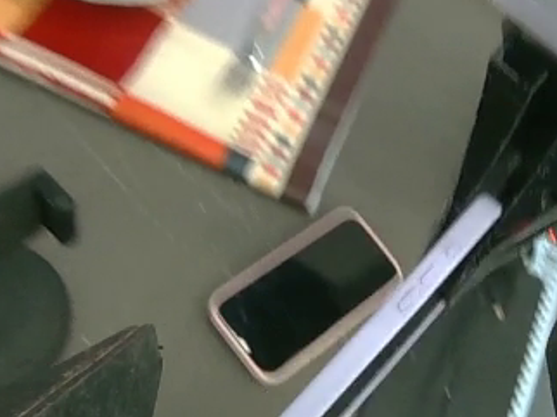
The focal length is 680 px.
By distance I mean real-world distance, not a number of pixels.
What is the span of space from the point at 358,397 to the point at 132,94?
0.36 metres

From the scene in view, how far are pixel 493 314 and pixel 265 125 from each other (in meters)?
0.25

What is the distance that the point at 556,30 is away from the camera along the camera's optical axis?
0.640ft

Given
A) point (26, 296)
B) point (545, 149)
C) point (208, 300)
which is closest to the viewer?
point (545, 149)

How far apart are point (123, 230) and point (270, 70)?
202mm

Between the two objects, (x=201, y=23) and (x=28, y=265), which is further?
(x=201, y=23)

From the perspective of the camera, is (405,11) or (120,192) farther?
(405,11)

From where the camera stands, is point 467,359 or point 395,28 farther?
point 395,28

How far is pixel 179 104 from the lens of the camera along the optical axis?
0.56 m

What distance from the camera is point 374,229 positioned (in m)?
0.57

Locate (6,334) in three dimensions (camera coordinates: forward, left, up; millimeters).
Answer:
(435, 170, -80)

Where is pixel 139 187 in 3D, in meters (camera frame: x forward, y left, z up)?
(0.526, 0.104, 0.015)

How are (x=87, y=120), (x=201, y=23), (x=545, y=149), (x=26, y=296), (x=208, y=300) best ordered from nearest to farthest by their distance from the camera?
(x=545, y=149), (x=26, y=296), (x=208, y=300), (x=87, y=120), (x=201, y=23)

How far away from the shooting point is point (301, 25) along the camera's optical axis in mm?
646

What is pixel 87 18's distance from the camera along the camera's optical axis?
0.58 meters

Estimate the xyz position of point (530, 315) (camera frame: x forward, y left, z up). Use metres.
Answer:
(0.565, -0.219, -0.093)

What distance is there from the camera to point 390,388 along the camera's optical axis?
50.2 cm

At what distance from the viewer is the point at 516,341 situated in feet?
1.80

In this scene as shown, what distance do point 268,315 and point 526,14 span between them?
337 mm

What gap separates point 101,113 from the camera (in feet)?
1.78

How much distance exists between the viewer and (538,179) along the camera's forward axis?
0.26 metres

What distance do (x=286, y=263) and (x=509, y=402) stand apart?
0.695 ft

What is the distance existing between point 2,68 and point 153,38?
120mm
